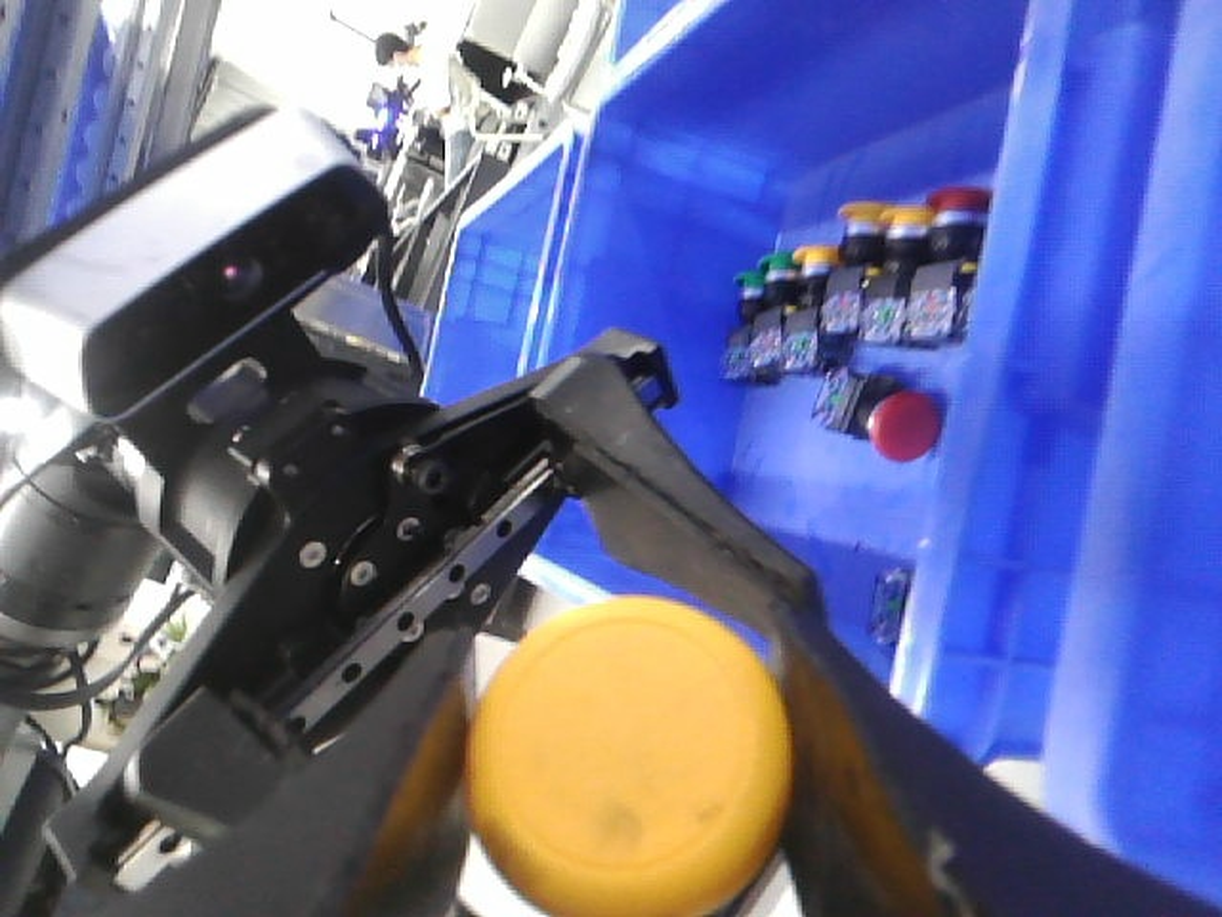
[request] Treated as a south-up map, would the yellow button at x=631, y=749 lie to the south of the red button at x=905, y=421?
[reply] no
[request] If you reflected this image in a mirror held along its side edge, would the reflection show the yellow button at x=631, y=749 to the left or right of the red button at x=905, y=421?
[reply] right
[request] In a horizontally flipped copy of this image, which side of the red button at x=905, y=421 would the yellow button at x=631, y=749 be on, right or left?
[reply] right
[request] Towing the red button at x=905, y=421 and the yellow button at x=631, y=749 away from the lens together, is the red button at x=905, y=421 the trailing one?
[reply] no
